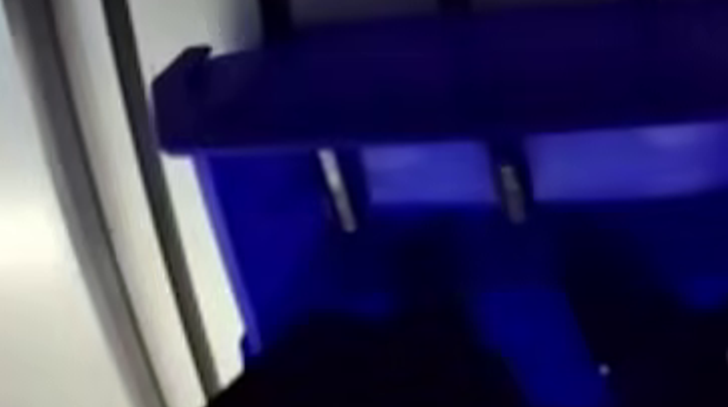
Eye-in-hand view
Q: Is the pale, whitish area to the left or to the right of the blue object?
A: Left
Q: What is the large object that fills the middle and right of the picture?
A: It is a blue plastic object that looks like a bin.
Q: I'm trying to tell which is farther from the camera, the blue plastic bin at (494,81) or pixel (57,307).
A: pixel (57,307)
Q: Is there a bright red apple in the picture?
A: No, there is no red apple in the picture.
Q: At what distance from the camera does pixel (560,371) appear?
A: around 20.3 centimetres
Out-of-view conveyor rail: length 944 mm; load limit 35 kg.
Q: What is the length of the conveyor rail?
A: 944 mm
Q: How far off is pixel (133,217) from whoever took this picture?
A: around 25.6 centimetres
